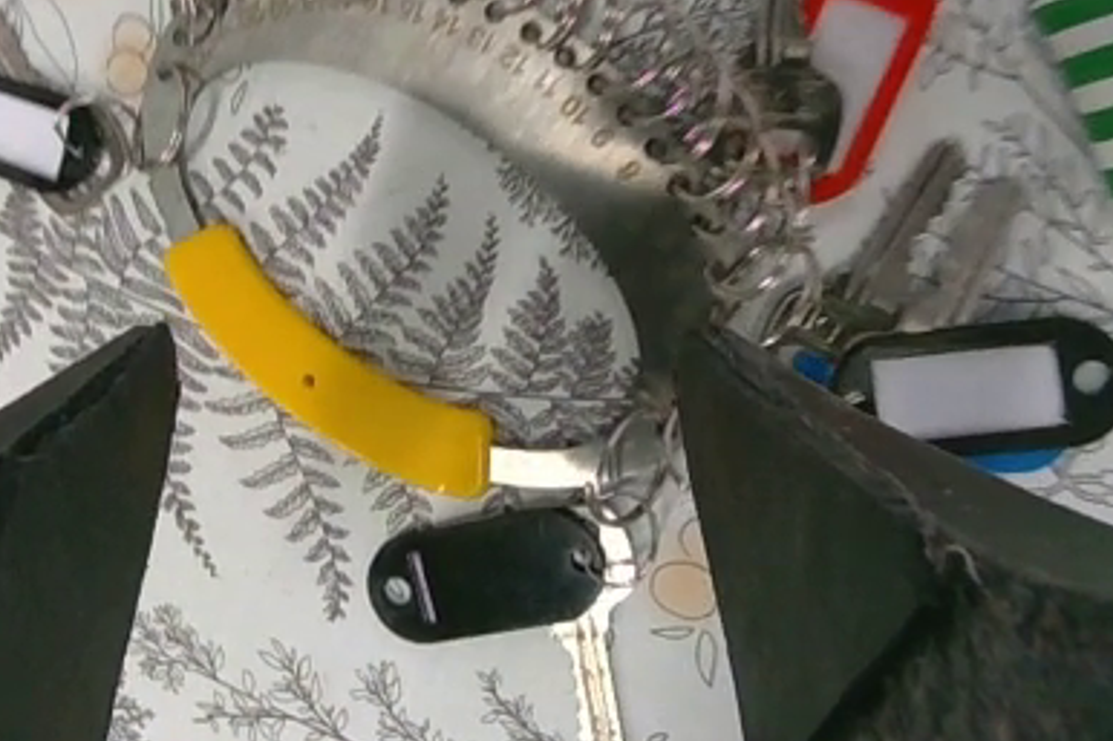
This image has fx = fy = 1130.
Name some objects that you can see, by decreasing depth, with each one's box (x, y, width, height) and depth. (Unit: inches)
1. black key tag: [369, 507, 237, 136]; 8.5 in
2. silver key: [830, 141, 136, 193]; 7.9 in
3. silver key: [900, 179, 124, 153]; 7.7 in

